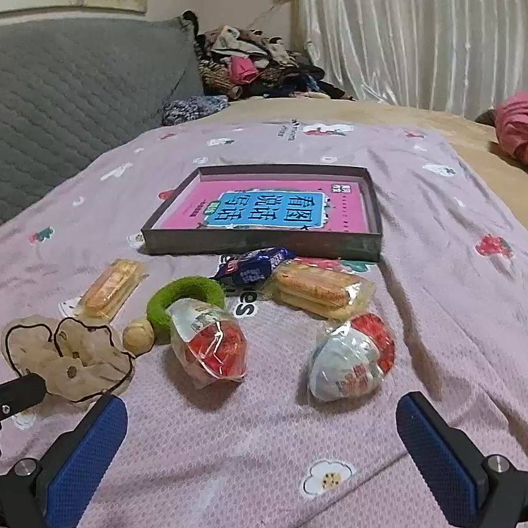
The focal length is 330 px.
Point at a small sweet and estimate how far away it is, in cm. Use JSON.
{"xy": [244, 270], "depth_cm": 30.9}
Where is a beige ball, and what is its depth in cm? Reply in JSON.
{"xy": [139, 337], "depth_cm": 26.7}
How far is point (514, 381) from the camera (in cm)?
20.0
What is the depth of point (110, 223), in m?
0.477
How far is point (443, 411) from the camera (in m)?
0.195
